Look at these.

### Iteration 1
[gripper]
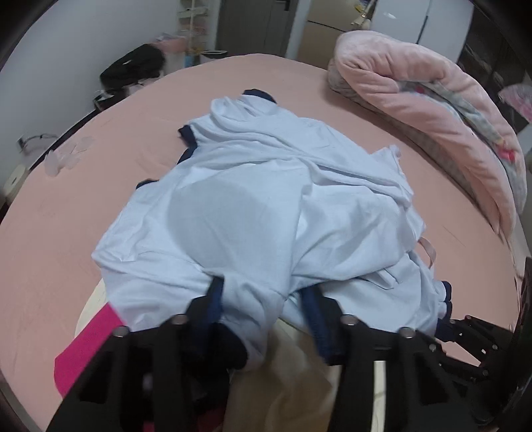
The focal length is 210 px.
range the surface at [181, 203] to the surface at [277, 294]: 100 millimeters.
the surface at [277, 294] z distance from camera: 97 millimeters.

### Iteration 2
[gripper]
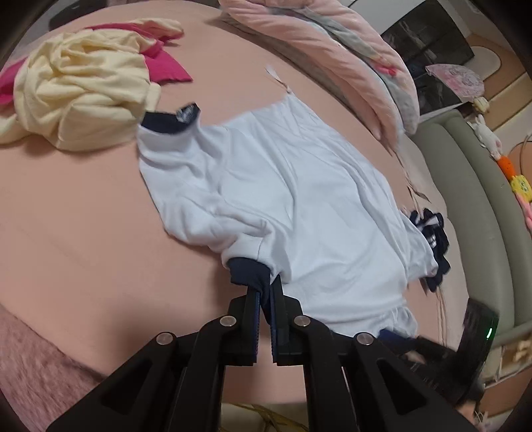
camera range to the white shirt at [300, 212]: 200 millimeters.
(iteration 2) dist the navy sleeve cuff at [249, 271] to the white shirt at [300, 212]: 109 millimeters.

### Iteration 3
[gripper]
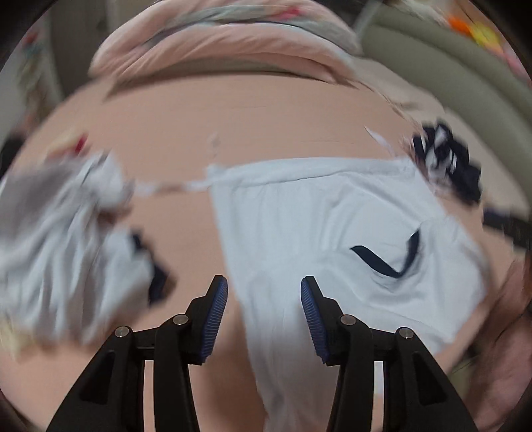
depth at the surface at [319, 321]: 79 millimeters.
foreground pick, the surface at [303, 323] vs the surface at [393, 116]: The surface at [303, 323].
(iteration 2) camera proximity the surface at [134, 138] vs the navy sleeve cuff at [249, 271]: The navy sleeve cuff at [249, 271].
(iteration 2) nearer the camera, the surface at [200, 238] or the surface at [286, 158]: The surface at [200, 238].
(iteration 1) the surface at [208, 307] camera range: 82 millimeters.
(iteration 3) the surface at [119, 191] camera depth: 187 millimeters.
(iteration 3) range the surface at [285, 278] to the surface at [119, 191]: 201 millimeters.
